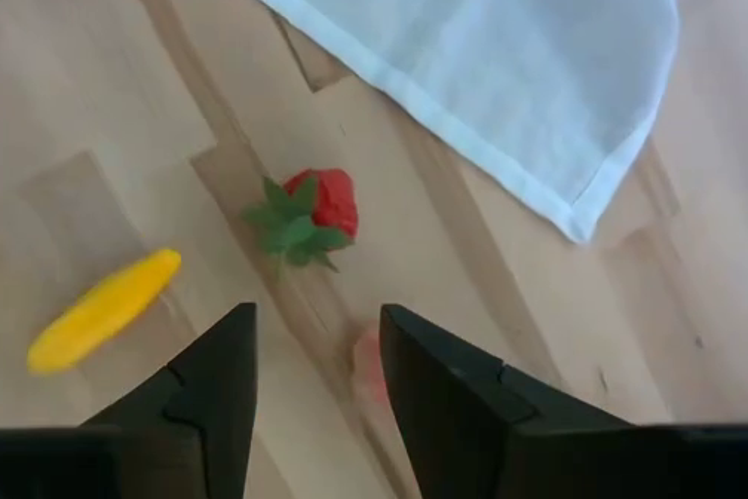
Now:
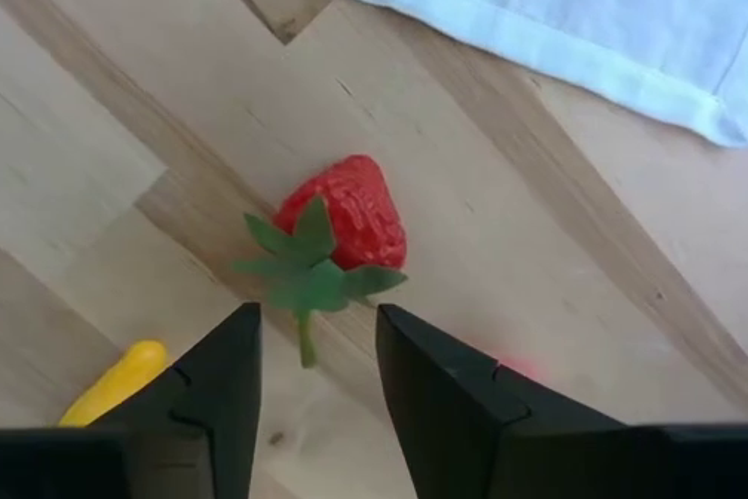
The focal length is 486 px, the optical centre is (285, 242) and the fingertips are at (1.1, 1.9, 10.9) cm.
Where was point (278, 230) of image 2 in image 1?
[283, 191]
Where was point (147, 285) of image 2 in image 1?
[181, 214]
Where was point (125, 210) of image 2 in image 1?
[182, 161]
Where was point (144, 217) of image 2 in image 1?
[193, 169]
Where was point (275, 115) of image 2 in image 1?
[295, 132]
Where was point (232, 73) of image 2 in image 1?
[276, 99]
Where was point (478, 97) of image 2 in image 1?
[423, 161]
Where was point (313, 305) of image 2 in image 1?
[288, 247]
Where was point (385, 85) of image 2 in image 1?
[368, 135]
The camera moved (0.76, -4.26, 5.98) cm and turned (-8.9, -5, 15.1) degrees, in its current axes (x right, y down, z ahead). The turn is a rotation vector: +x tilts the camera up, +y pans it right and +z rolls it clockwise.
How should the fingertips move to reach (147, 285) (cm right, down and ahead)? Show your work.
Match in image 1: (181, 214)
Lens distortion: small
With the camera's turn undone = (181, 214) rotated by (8.9, 5, -15.1) degrees = (209, 162)
Shift in y = 162 - 285 = -123 px
Pixels from centre = 162 - 242 = -80 px
Depth = (focal length * move down - pixels from centre * move ahead) / shift = (486 * (-4.26) - (-80) * 5.98) / (-123) = (-2070.36 - (-478.4)) / (-123) = -1591.96 / (-123) = 12.9 cm
Right of the camera = (x - centre x) * depth / focal length = (147 - 285) * 12.9 / 486 = -3.7 cm
Down from the camera = (y - centre y) * depth / focal length = (285 - 242) * 12.9 / 486 = 1.1 cm
From the fingertips = (right, down, depth) - fingertips = (-3.7, 1.1, 12.9) - (1.1, 1.9, 10.9) = (-4.8, -0.8, 2.0) cm
Between the fingers? no
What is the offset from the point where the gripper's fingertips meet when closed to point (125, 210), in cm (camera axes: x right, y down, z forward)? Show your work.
Match in image 1: (182, 161)
Lens distortion: small
With the camera's turn undone = (182, 161) rotated by (8.9, 5, -15.1) degrees = (195, 109)
Shift in y = 109 - 210 = -101 px
Pixels from centre = 109 - 242 = -133 px
Depth = (focal length * move down - pixels from centre * move ahead) / shift = (486 * (-4.26) - (-133) * 5.98) / (-101) = (-2070.36 - (-795.34)) / (-101) = -1275.02 / (-101) = 12.6 cm
Right of the camera = (x - centre x) * depth / focal length = (125 - 285) * 12.6 / 486 = -4.1 cm
Down from the camera = (y - centre y) * depth / focal length = (210 - 242) * 12.6 / 486 = -0.8 cm
From the fingertips = (right, down, depth) - fingertips = (-4.1, -0.8, 12.6) - (1.1, 1.9, 10.9) = (-5.2, -2.7, 1.7) cm
Between the fingers? no
